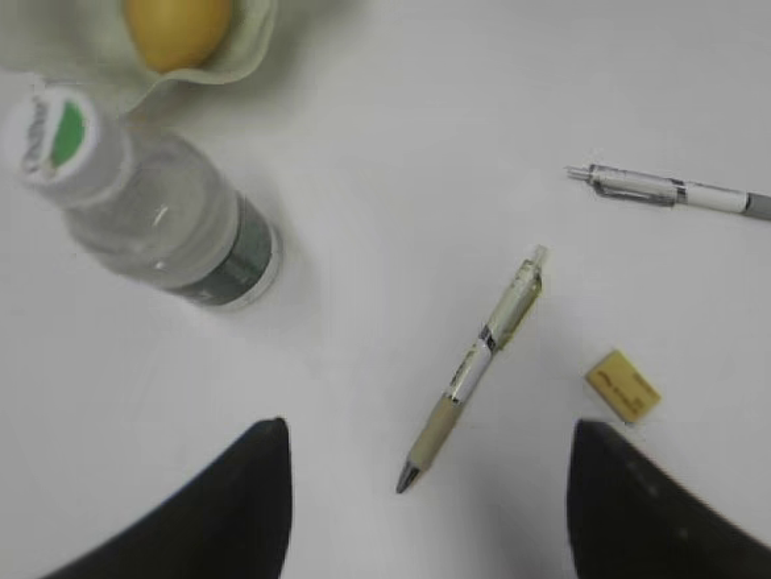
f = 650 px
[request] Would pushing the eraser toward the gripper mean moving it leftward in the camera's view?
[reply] yes
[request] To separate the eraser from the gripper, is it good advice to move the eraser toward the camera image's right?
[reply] yes
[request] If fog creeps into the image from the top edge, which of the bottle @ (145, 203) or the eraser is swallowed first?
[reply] the bottle
